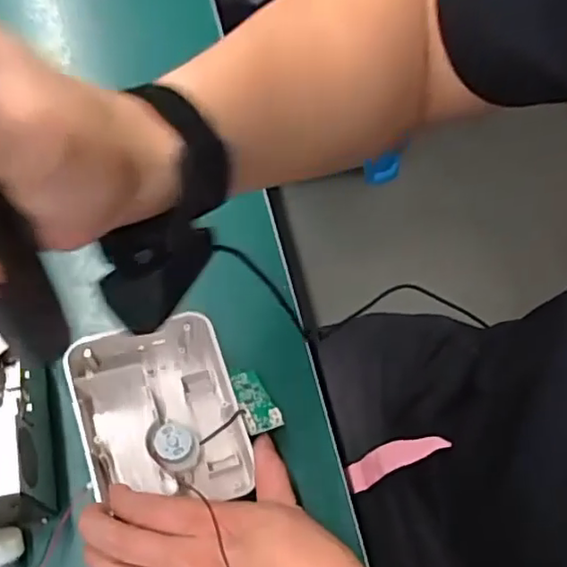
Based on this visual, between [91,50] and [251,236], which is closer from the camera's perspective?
[251,236]

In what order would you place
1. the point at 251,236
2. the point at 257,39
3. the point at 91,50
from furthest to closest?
the point at 91,50 > the point at 251,236 > the point at 257,39

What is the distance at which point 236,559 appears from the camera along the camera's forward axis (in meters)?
0.295

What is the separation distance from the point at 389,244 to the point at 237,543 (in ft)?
2.730

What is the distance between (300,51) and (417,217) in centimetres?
77.0

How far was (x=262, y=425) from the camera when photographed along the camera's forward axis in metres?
0.380

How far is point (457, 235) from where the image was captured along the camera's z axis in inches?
41.72

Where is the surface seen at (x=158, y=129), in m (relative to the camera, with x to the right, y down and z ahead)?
(-0.048, -0.056, 0.248)

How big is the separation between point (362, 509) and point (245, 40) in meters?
0.375

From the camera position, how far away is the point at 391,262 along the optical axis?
1085 millimetres

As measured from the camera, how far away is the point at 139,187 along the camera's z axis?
0.242 meters

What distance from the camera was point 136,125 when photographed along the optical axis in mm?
241

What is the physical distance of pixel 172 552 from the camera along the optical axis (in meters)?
0.300

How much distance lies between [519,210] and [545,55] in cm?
74.8

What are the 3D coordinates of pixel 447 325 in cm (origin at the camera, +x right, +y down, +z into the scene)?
(16.4, 4.7, 63.2)

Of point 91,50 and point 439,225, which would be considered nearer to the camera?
point 91,50

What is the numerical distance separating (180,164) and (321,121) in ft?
0.363

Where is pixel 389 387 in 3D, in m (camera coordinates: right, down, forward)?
(0.100, 0.102, 0.584)

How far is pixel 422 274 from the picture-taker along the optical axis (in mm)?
1084

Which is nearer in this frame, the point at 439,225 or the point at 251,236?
the point at 251,236

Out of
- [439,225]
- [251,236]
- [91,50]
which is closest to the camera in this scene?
[251,236]

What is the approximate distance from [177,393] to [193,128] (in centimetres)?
21.5

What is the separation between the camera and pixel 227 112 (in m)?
0.321
